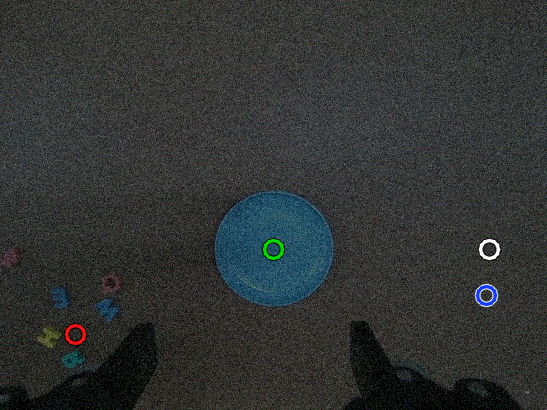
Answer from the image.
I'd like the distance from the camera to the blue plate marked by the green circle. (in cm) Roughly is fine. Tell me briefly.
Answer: 57 centimeters from the camera.
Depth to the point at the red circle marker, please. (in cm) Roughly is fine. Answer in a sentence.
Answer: The camera is 60 centimeters from the point at the red circle marker.
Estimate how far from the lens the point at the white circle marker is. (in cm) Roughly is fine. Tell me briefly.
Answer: Around 57 centimeters.
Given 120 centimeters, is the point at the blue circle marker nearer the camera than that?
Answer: Yes
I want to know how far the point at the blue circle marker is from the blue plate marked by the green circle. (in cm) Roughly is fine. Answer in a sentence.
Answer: I get 39 centimeters.
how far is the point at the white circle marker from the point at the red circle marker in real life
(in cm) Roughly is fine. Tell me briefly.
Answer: Approximately 76 centimeters.
